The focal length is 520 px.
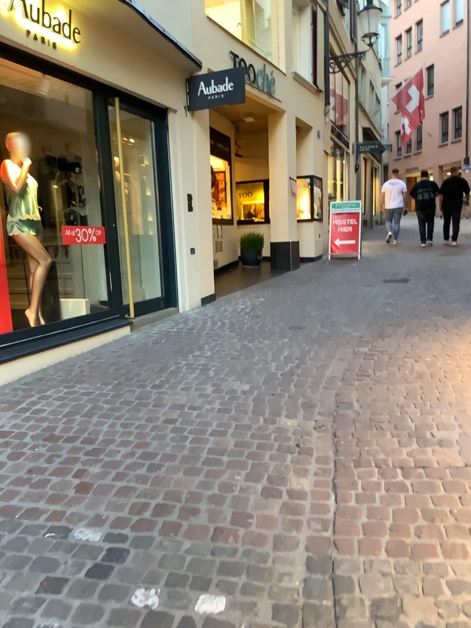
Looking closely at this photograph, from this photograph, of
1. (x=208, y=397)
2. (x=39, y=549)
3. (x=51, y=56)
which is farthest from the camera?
(x=51, y=56)

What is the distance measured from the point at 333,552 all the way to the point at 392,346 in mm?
2663

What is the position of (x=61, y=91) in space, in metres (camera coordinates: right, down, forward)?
(-1.51, -1.89, 4.56)

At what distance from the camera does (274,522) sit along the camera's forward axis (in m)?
2.09

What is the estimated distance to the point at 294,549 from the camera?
1.92 metres

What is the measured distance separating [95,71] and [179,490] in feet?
12.7

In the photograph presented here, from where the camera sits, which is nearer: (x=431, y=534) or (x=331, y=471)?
(x=431, y=534)

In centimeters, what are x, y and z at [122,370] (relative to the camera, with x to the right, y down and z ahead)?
(-85, 48, 396)

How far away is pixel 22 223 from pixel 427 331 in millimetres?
3723

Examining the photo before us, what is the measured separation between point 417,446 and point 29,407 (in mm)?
2293

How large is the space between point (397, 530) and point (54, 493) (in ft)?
4.77

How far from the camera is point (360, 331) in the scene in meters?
4.86

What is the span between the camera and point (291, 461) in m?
2.57

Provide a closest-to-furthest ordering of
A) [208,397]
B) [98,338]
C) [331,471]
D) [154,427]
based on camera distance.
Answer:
[331,471], [154,427], [208,397], [98,338]

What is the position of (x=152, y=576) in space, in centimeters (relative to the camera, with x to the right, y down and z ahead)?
(-28, 92, 179)

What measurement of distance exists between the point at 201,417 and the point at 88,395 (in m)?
0.86

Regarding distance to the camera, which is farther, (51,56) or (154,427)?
(51,56)

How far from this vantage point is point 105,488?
7.68 ft

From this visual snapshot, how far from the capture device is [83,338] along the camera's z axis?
4582 millimetres

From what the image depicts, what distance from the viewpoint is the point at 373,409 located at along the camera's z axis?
310 centimetres

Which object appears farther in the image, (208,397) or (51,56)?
(51,56)

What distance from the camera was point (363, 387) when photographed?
11.4ft

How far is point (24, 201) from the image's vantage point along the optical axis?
4.70m
